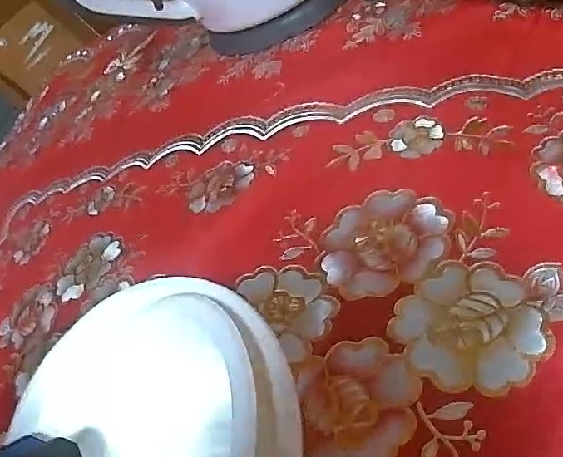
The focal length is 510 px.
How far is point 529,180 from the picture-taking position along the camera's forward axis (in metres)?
0.20

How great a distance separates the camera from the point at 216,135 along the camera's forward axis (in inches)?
13.22

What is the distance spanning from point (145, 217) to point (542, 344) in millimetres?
247

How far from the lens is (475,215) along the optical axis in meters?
0.21

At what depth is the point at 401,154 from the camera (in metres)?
0.25

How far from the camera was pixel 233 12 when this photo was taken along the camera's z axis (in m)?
0.36

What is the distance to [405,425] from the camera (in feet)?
0.56

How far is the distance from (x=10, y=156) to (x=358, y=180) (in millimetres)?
491

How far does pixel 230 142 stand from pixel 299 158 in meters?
0.06

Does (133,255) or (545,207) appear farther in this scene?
(133,255)

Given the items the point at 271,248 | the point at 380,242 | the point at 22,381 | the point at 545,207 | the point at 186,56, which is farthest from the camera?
the point at 186,56

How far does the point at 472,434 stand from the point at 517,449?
0.02 m

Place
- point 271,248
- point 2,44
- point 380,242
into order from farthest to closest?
point 2,44
point 271,248
point 380,242

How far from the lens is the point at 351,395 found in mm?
187

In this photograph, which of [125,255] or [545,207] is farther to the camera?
[125,255]

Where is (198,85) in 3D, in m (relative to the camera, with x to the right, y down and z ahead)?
(-0.060, -0.114, 0.392)

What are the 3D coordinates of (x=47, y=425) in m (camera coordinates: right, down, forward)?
(-0.088, 0.073, 0.169)

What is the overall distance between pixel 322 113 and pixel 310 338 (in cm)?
14.2

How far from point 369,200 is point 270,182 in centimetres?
6.3

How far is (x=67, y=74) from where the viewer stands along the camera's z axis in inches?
24.49

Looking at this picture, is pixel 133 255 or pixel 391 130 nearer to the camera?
pixel 391 130

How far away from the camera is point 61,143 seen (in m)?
0.48

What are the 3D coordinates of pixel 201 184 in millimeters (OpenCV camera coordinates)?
(-48, -28, 313)
